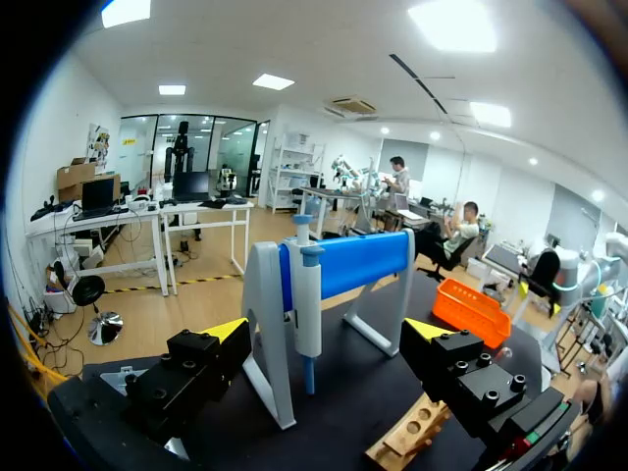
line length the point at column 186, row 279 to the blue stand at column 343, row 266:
6.5 feet
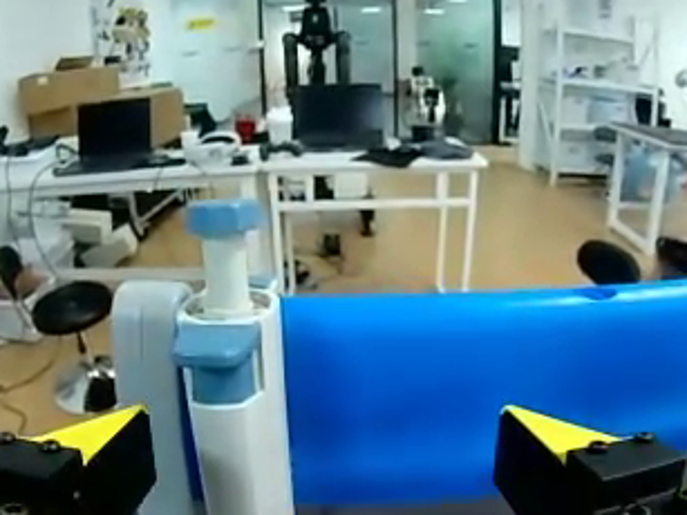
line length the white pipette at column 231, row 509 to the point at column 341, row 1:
19.0 feet
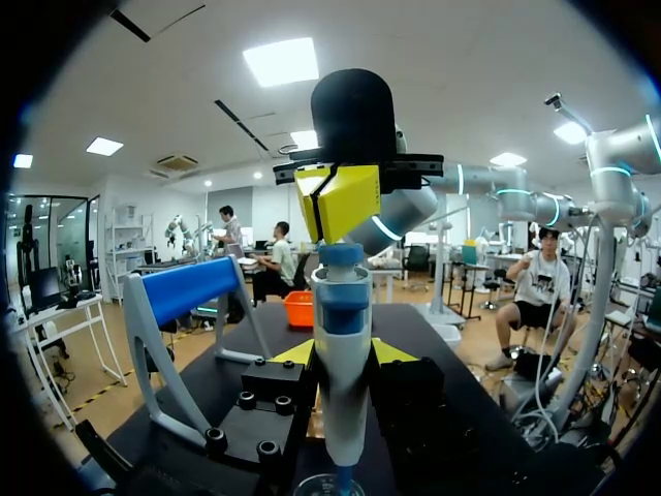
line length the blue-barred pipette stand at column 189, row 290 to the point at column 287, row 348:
1.2 feet
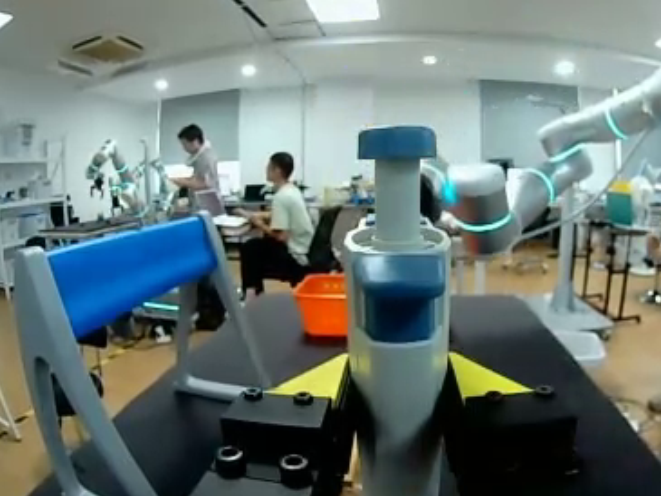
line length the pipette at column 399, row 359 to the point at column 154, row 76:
17.9 feet
